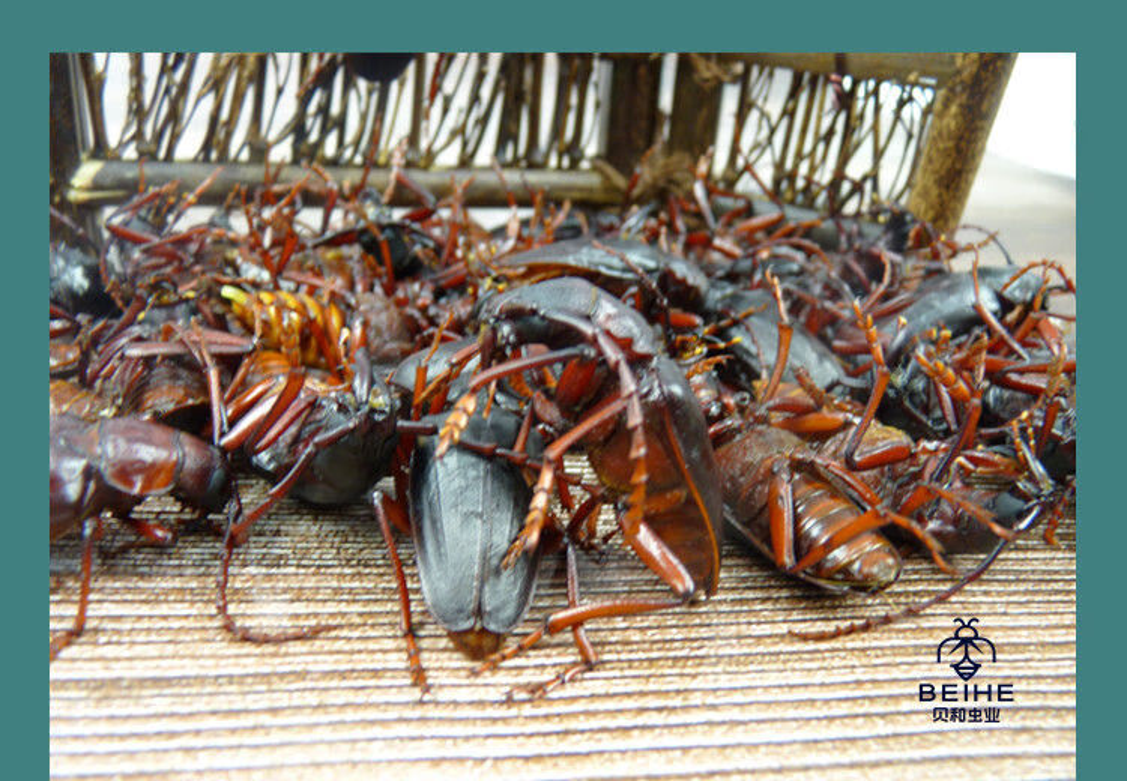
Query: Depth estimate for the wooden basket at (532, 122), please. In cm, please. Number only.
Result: 21
